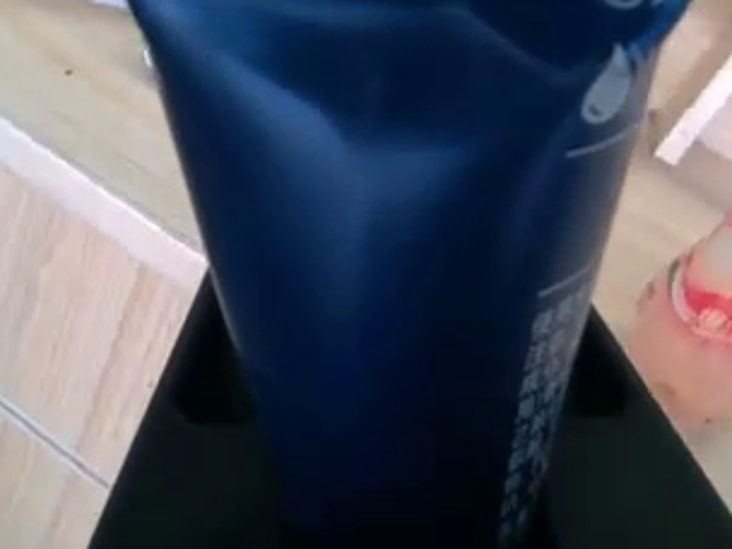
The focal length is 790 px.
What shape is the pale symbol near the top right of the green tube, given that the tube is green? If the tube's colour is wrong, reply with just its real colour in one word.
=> Blue
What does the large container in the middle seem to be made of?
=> Smooth, shiny plastic
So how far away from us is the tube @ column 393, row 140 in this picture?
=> The camera is 4.7cm from the tube @ column 393, row 140.
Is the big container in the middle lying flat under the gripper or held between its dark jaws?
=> It appears to be held between the dark jaws.
